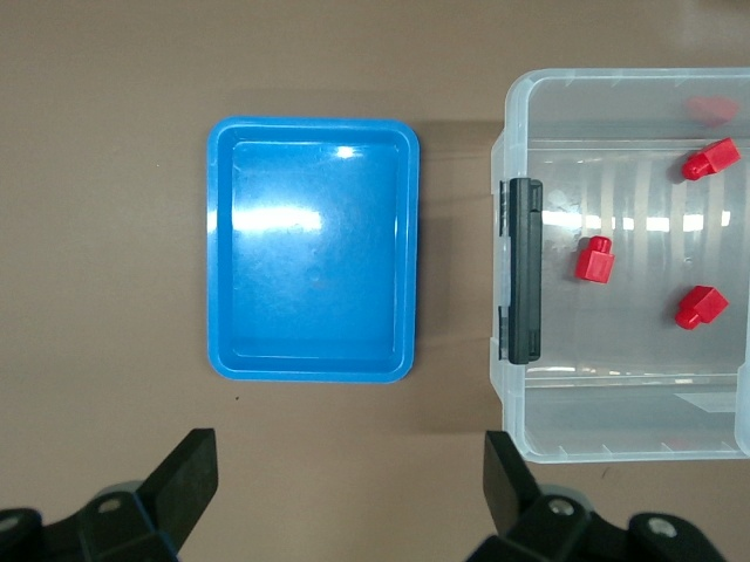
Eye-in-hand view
How wide should I open the fingers to get around the blue tray at <224, 251>?
A) 52.8 cm B) 26.4 cm

B

